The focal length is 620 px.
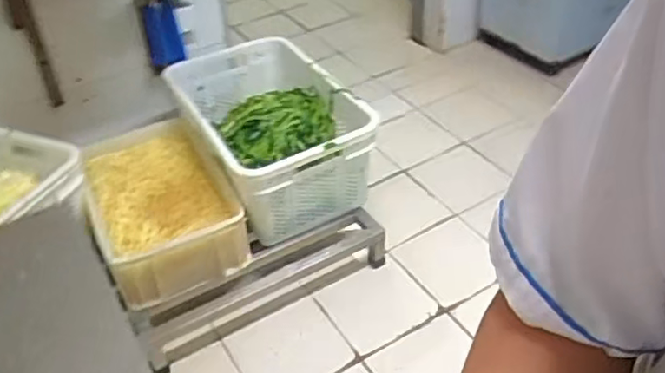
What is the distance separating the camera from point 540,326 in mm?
392

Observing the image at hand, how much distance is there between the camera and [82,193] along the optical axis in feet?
5.702

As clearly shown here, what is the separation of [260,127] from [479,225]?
2.665 ft

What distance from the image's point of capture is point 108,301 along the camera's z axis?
1.006 meters

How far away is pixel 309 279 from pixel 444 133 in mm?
943

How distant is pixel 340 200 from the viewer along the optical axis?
1898 millimetres

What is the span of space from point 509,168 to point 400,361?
3.291 ft

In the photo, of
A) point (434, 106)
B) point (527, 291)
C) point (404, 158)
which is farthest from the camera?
point (434, 106)

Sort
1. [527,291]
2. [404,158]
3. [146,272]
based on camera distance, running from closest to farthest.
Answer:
[527,291]
[146,272]
[404,158]

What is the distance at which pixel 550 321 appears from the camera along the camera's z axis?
1.276ft

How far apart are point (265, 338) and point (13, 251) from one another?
0.894 m

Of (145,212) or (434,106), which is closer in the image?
(145,212)

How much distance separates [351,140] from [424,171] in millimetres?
712

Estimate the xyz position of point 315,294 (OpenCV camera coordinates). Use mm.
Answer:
(-54, 342, 1975)

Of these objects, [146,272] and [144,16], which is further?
[144,16]

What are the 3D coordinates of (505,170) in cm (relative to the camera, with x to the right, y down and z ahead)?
(65.0, -6.0, 234.1)

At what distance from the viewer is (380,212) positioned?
2.139 metres

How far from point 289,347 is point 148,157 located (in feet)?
2.456

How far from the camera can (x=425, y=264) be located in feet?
6.490

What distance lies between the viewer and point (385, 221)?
6.950ft

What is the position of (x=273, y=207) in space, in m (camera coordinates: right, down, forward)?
(-0.169, 0.061, 1.796)

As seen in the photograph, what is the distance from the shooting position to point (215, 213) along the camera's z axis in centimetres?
185.6

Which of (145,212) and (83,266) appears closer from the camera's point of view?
(83,266)
